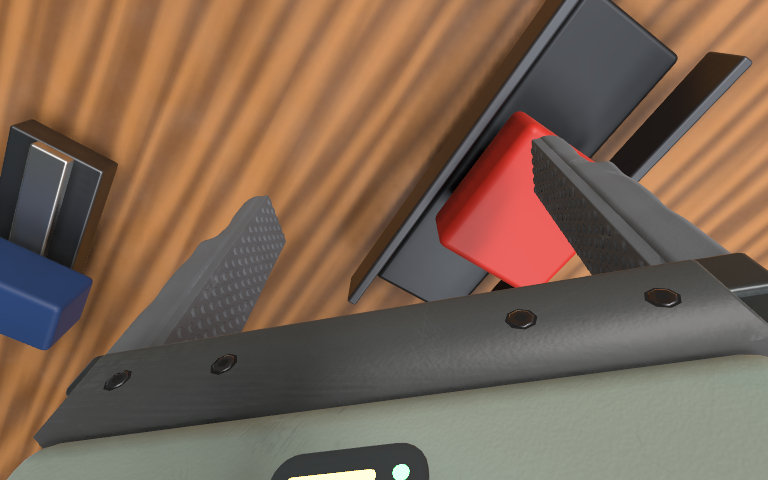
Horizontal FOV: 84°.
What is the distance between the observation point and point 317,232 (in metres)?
0.33

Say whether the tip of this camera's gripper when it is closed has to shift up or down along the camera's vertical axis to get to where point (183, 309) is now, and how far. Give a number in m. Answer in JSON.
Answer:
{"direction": "down", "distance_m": 0.039}

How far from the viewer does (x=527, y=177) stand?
21.8 centimetres

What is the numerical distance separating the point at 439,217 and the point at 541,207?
58mm

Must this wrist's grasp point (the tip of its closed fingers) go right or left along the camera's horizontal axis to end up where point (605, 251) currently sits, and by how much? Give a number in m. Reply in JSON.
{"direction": "right", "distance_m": 0.051}

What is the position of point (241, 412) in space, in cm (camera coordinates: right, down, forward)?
(-2.1, 2.6, 6.5)

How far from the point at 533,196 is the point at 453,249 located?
0.05 meters

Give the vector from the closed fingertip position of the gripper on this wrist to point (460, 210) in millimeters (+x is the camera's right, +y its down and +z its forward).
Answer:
(34, 4, 47)

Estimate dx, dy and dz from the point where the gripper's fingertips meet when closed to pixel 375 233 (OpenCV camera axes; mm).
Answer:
(-13, 15, 144)

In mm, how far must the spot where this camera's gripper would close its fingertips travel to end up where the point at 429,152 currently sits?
122

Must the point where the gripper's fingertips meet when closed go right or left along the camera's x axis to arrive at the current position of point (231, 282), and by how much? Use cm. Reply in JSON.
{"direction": "left", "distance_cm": 5.7}

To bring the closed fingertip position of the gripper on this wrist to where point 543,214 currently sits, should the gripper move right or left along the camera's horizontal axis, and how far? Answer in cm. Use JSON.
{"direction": "right", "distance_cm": 7.7}

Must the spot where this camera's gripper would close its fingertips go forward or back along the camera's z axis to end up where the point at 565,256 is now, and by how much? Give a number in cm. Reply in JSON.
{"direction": "forward", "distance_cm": 5.4}

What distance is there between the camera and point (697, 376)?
5.1cm

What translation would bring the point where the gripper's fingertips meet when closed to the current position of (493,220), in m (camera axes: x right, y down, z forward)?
(0.051, 0.009, 0.045)

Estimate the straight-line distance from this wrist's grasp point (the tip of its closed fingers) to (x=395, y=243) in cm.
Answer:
8.7

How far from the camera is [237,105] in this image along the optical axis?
286 millimetres

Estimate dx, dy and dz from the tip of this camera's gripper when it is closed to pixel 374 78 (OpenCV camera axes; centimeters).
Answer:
(-1.3, -8.3, 9.1)

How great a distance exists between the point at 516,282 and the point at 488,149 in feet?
0.25

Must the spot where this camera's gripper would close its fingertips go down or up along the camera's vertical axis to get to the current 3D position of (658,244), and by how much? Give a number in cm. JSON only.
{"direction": "down", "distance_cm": 2.1}
